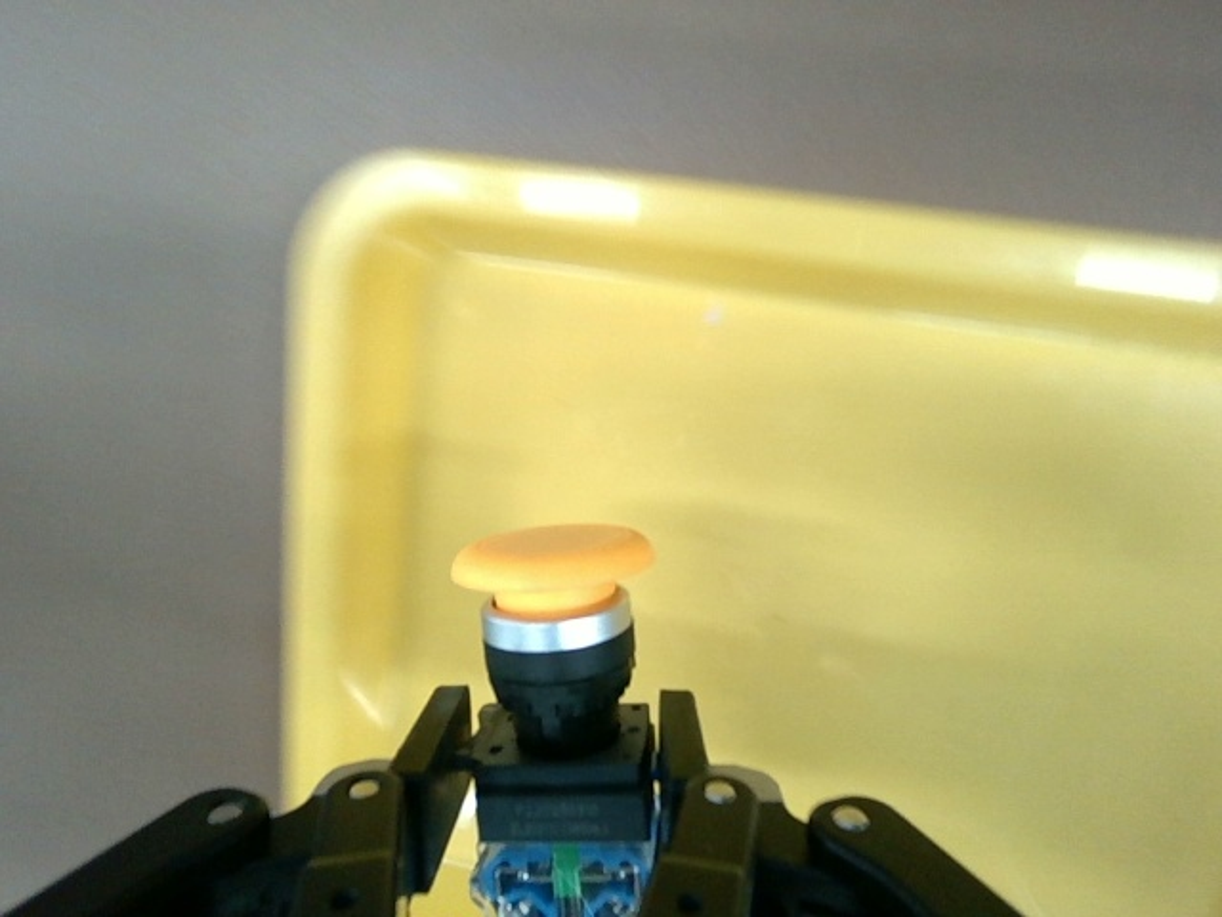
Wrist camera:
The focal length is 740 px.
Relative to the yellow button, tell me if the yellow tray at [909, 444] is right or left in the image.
Right
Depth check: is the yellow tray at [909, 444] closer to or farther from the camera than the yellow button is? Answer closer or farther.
Farther
